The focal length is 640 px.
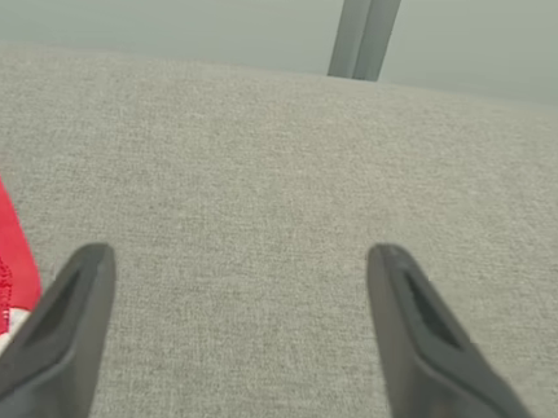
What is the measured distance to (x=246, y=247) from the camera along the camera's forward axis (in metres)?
0.269

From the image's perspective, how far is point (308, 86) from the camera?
1.460ft

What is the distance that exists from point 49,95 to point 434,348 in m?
0.323

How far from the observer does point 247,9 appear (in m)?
0.734

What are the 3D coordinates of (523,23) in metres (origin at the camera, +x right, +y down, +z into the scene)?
(0.290, -0.221, 0.788)

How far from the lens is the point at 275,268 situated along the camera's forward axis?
0.858 ft

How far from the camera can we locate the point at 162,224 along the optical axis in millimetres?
271

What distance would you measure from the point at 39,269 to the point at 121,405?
0.069 metres

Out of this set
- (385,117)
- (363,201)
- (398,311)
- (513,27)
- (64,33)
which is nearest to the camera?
(398,311)

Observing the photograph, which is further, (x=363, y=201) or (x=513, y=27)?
(x=513, y=27)

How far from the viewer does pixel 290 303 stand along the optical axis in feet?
0.810

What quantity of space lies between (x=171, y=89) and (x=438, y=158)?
16.4cm

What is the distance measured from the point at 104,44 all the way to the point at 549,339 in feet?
2.041

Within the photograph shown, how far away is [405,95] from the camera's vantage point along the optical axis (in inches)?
18.06

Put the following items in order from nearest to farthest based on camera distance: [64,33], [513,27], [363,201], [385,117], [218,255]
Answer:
[218,255], [363,201], [385,117], [64,33], [513,27]

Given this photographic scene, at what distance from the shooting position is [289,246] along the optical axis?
0.900 feet

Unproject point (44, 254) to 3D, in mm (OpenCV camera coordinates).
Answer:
(-93, 18, 243)

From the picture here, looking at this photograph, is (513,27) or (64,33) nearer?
(64,33)

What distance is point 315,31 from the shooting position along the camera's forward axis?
758 mm

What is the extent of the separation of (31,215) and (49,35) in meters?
0.531

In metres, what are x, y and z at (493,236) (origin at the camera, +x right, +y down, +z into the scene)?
(0.101, 0.013, 0.309)

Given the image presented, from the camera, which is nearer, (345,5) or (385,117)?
(385,117)

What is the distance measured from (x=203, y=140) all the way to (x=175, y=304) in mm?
125
